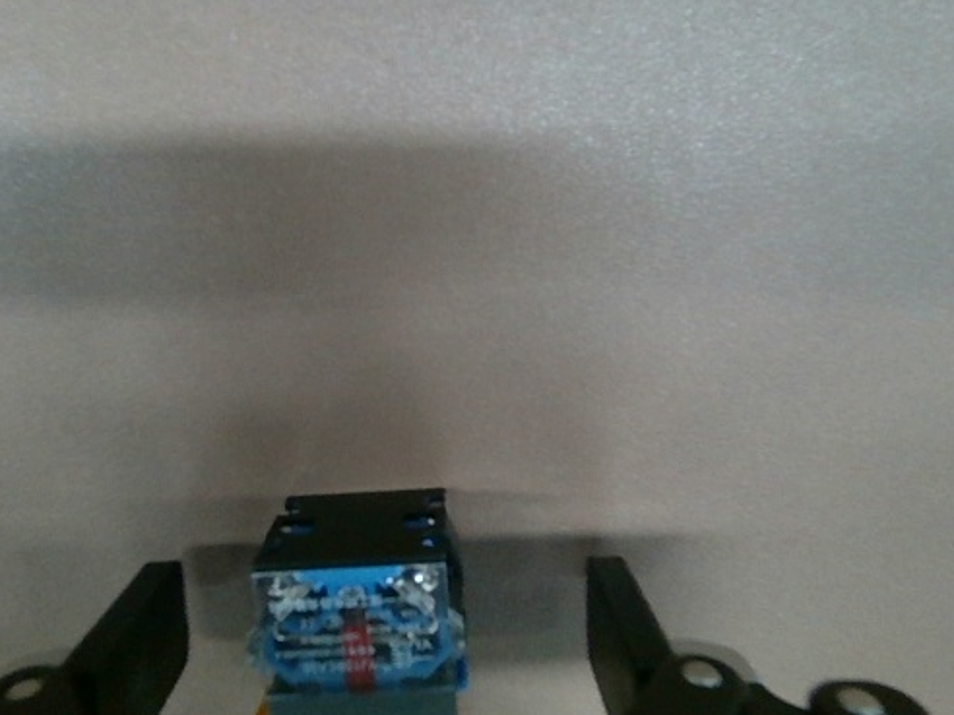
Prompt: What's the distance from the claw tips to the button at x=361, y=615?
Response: 4.2 centimetres.

